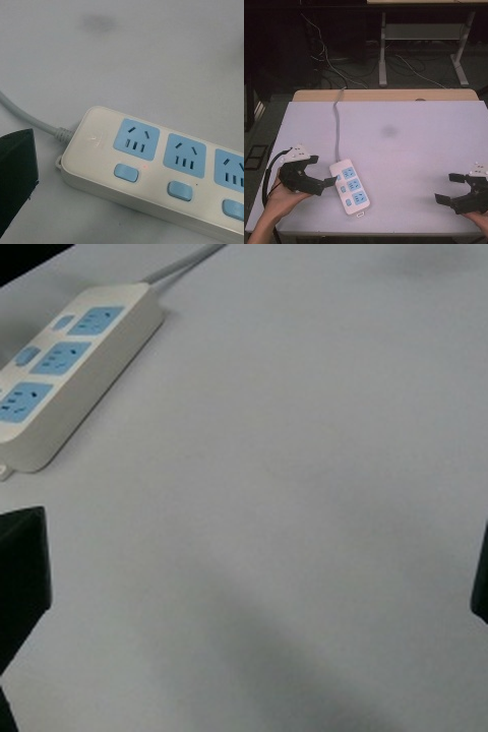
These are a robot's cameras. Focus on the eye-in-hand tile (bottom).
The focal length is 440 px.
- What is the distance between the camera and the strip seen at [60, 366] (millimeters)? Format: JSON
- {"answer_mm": 273}
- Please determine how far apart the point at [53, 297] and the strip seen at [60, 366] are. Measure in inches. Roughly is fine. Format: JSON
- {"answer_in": 8}
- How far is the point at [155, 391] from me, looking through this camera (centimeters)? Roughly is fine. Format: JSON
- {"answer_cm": 28}
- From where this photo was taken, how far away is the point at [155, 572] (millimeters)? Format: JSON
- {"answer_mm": 195}
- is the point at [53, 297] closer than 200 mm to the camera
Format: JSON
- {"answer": false}
